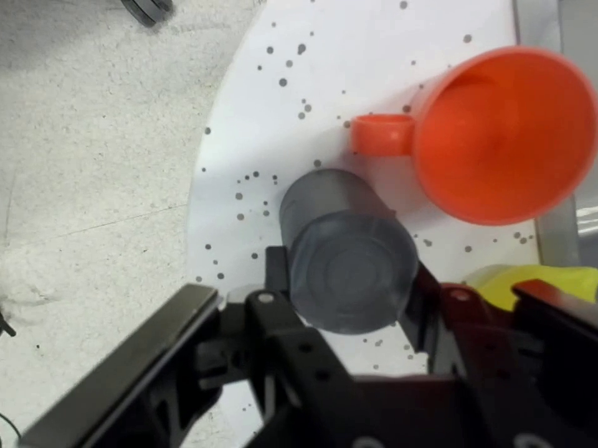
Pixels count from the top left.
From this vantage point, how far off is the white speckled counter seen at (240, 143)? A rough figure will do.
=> Around 8 in
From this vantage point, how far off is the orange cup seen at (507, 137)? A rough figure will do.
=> Around 7 in
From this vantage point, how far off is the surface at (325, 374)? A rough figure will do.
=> Around 4 in
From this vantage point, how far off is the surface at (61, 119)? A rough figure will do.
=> Around 29 in
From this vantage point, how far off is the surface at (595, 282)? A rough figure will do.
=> Around 7 in
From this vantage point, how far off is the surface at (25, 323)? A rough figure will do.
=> Around 34 in
